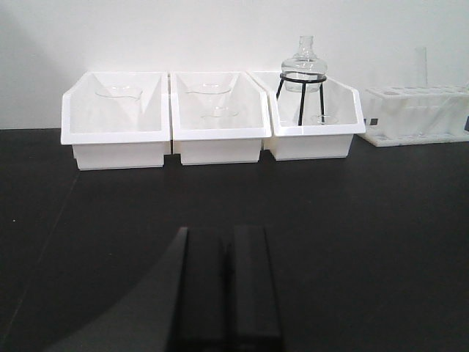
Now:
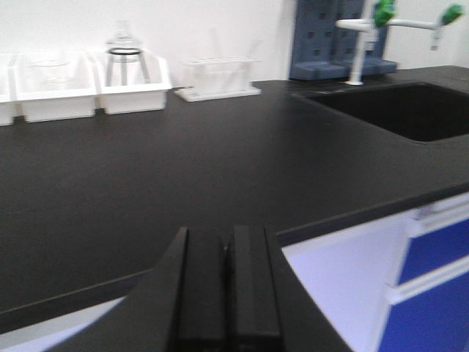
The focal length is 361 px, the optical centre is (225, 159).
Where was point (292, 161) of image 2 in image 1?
out of view
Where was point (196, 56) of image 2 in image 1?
[378, 81]
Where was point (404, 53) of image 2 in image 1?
out of view
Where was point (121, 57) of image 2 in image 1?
[300, 86]
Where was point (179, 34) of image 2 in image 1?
[363, 53]
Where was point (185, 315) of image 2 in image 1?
on the gripper
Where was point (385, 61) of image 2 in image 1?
out of view
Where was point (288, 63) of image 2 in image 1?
out of view
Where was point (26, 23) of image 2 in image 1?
[186, 37]
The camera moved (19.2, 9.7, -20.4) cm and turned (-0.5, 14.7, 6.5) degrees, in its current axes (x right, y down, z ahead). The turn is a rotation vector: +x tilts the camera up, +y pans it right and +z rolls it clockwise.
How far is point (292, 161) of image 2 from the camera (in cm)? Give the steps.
Match in image 1: out of view, so can't triangulate
Depth by eye ≈ 62.0 cm
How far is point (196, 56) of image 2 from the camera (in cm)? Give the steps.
Match in image 1: (378, 81)
Lens distortion: small
With the camera's turn undone = (378, 81) rotated by (0.5, -14.7, -6.5) degrees = (269, 72)
Shift in x = 269 − 196 = 73 px
Pixels from centre = 269 − 225 = 44 px
Depth = (focal length × move right − pixels from centre × move ahead) / shift = (361 × 19.2 − 44 × (-20.4)) / 73 = (6931.2 − (-897.6)) / 73 = 7828.8 / 73 = 107.2 cm
